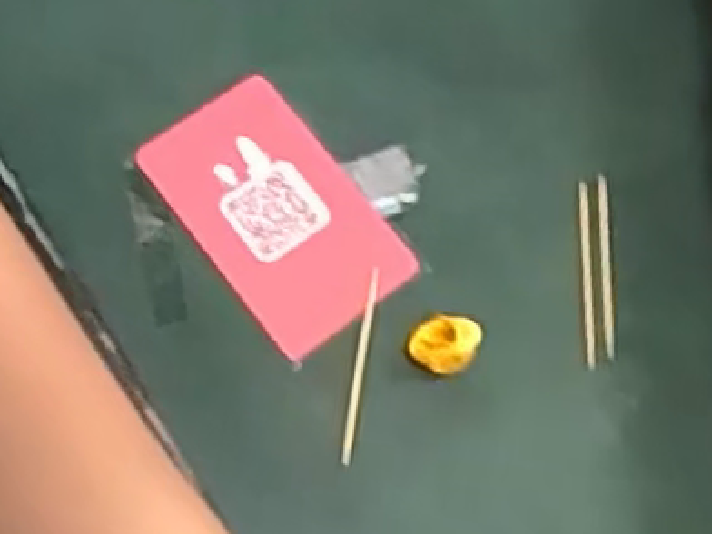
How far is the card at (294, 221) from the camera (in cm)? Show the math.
Edge pixels: (195, 111), (357, 320)
Real size ≈ 8.6 cm
Size in pixels = √((357 − 195)² + (320 − 111)²) = 264 px
Focal length ≈ 1210 px
Distance from the camera = focal length × real size ÷ size in pixels = 1210 × 8.6 ÷ 264 = 39.4 cm
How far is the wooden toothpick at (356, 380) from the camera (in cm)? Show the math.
Edge pixels: (374, 271), (343, 467)
Real size ≈ 6.1 cm
Size in pixels = √((374 − 343)² + (467 − 271)²) = 198 px
Distance from the camera = focal length × real size ÷ size in pixels = 1210 × 6.1 ÷ 198 = 37.3 cm
